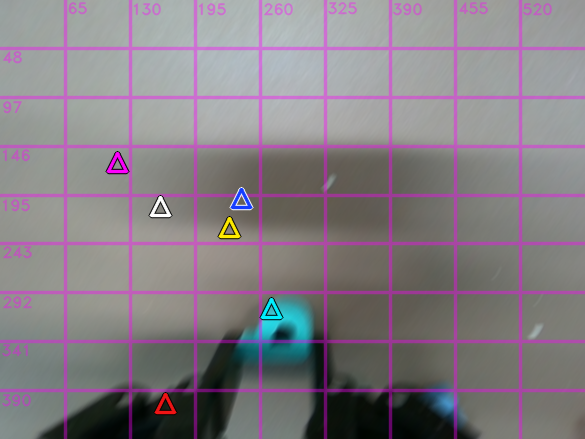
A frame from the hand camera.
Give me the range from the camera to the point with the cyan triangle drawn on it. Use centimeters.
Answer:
The point with the cyan triangle drawn on it sits about 14.6 cm away.
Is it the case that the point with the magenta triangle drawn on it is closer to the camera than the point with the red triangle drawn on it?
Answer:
no
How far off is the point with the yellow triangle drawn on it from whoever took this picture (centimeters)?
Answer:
Depth: 14.2 cm.
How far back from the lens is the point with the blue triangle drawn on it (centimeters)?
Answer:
Close to 13.8 cm.
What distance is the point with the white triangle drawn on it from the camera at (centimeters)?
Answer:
About 14.0 cm from the camera.
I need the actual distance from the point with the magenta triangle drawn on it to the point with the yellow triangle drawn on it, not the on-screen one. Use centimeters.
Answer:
4.9 cm or so.
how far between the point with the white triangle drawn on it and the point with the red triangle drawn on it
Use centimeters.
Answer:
7.1 cm
